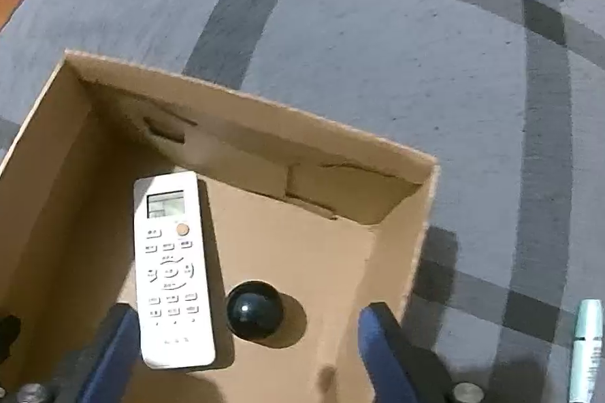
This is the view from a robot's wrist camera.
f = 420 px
(1) Sweeping sideways from the photo's centre, which direction gets you to the teal tube before you hit the edge, left or right?
Solution: right
(2) Which side of the grey plaid bed cover @ [498, 1] would you tap to send it away from the middle of the picture, right or left?
Solution: left
(3) Would pulling the white remote control toward the teal tube mean dragging it to the left in the image?
Solution: no
